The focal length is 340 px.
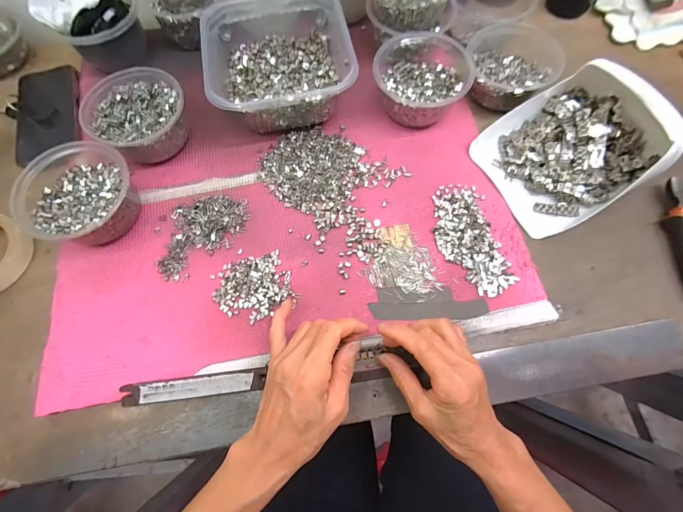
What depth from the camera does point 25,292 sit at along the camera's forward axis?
1.264ft

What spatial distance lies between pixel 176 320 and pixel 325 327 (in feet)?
0.58

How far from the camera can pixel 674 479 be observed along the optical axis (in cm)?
39.8

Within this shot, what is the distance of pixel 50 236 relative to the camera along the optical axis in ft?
1.11

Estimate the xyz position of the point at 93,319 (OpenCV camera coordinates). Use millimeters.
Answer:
(-263, 68, 357)

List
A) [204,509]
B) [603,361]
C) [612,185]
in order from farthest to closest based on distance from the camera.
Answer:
[612,185], [603,361], [204,509]

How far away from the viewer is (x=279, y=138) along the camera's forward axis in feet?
1.43

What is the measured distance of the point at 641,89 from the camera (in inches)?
14.01

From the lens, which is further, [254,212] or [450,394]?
[254,212]

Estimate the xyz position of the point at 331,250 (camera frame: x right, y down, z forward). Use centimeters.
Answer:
(-1.1, -0.6, 38.1)

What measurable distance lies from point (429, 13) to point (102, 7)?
0.43m

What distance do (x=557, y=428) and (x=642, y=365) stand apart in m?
0.30

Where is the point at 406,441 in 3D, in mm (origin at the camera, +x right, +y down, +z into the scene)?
(88, 252, 455)

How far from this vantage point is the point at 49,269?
0.40 m

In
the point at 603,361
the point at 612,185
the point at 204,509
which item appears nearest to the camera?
the point at 204,509

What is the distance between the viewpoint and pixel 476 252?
0.37m

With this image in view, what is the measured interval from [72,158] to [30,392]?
0.25 m

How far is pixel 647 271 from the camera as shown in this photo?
0.38 m

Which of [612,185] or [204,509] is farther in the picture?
[612,185]

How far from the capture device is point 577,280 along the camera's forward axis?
0.38 m

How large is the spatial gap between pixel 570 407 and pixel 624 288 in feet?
2.64

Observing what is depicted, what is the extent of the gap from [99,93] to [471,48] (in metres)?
0.46

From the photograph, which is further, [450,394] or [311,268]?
[311,268]
